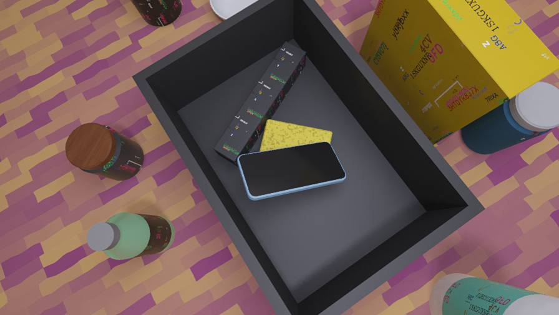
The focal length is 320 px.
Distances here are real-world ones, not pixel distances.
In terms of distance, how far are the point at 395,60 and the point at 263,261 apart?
30.8 cm

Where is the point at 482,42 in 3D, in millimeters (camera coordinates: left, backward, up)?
(-191, -300, 107)

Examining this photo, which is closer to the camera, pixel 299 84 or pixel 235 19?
pixel 235 19

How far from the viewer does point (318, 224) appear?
48.0 cm

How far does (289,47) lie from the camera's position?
499 mm

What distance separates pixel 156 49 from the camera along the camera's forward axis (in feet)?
1.836

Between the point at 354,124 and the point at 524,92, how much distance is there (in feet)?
0.718

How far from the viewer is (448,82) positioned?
34.8 cm

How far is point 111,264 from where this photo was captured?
1.582 ft

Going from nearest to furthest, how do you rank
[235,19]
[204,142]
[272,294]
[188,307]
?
1. [272,294]
2. [235,19]
3. [188,307]
4. [204,142]

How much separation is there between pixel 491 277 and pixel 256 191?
36.0 centimetres

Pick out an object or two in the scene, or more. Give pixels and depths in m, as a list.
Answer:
- jar [515,120]: 0.391 m
- bottle [131,235]: 0.373 m
- box [261,103]: 0.480 m
- phone [289,170]: 0.432 m

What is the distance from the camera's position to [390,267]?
0.353 meters

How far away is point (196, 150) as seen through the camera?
17.64 inches

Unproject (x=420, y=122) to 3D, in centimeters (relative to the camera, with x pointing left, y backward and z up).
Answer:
(-19.5, -44.4, 4.8)

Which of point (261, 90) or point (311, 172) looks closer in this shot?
point (311, 172)

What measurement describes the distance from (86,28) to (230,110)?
0.312 m

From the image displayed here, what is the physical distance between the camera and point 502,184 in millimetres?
486
